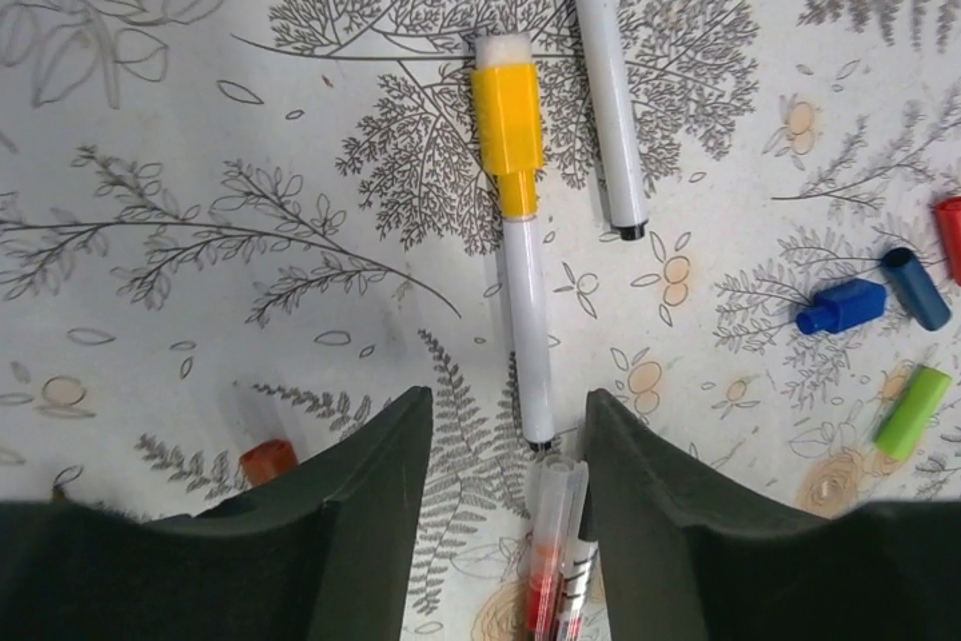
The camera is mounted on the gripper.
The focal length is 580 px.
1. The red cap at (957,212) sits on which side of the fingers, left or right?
right
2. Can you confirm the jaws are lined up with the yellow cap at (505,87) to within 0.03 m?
no
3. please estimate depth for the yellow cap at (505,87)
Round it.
about 0.13 m
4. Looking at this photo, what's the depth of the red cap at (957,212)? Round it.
about 0.21 m
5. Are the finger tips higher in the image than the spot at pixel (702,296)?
no
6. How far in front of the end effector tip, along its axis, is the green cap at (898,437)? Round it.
about 0.04 m
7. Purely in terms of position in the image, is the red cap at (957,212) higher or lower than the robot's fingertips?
higher
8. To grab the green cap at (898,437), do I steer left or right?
right
